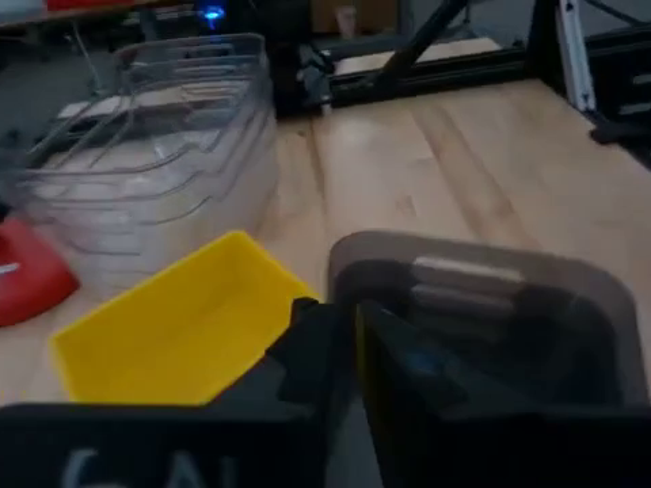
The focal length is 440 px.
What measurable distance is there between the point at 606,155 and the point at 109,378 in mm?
536

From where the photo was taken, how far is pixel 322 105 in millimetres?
620

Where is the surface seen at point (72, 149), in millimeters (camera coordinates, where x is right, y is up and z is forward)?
(-365, 136, 619)

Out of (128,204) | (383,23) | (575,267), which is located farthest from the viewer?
(383,23)

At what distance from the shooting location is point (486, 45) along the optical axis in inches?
28.58

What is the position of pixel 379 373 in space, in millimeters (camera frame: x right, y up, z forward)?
(10, -25, 85)

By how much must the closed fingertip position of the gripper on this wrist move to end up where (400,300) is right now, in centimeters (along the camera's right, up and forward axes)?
(3.8, -1.3, 15.1)

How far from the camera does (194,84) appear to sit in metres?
0.51

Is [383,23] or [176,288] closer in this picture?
[176,288]

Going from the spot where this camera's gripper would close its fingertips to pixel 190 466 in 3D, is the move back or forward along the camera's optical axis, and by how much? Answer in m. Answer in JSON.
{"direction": "back", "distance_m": 0.075}

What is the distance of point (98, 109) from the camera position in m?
0.71

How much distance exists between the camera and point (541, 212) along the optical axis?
1.425 feet

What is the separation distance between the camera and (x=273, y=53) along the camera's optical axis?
0.58m

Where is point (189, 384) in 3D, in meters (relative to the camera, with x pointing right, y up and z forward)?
(-0.103, -0.106, 0.325)

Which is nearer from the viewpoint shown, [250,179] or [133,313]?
[133,313]

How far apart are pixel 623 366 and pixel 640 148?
0.41 meters

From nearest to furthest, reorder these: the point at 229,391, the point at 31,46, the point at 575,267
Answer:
the point at 229,391
the point at 575,267
the point at 31,46

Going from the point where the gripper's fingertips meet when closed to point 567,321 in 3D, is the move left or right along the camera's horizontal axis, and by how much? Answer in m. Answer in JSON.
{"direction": "right", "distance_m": 0.117}

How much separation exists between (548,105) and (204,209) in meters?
0.50

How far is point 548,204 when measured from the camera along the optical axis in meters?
0.44

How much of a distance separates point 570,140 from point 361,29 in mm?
2348

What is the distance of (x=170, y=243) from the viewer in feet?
1.05

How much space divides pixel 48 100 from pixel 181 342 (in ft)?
11.57

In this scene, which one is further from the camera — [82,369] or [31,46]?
[31,46]

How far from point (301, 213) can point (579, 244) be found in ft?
0.87

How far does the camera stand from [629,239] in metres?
0.40

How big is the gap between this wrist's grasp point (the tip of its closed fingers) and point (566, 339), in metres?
0.17
